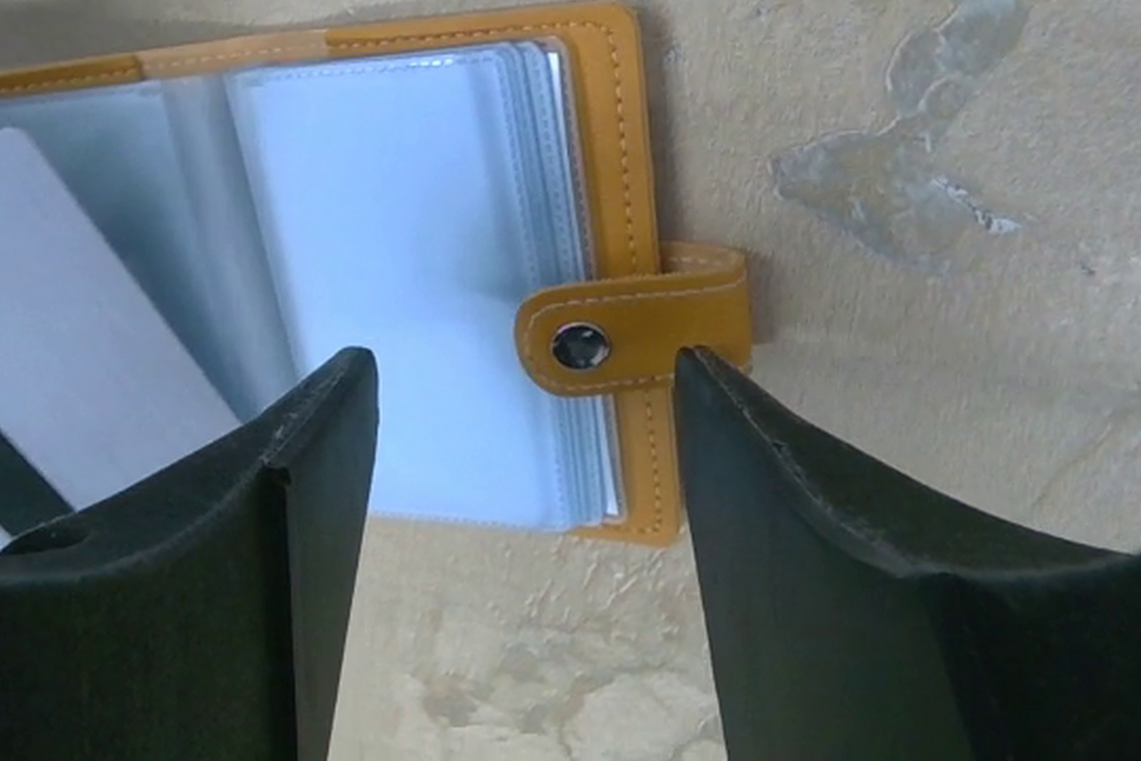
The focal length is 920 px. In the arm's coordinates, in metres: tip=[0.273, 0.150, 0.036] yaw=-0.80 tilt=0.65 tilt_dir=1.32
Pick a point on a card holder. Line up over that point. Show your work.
Card holder: pixel (656, 296)
Spot straight below the gripper: (543, 343)
Gap right in the picture: about 0.018 m
Gap up in the picture: about 0.009 m
Picture right, in the arm's axes = (cos(yaw), sin(yaw)) = (cos(-0.80), sin(-0.80)) = (0.697, -0.717)
Picture up, in the arm's axes = (-sin(yaw), cos(yaw)) = (0.717, 0.697)
Move = gap right * picture right + gap up * picture up = 0.018 * (0.697, -0.717) + 0.009 * (0.717, 0.697) = (0.019, -0.007) m
New position = tip + move = (0.273, 0.150) + (0.019, -0.007) = (0.292, 0.143) m
Length of the move = sqrt(0.019^2 + (-0.007)^2) = 0.02025 m
Already lined up (within 0.02 m)? 0.02025 >= 0.02, so no
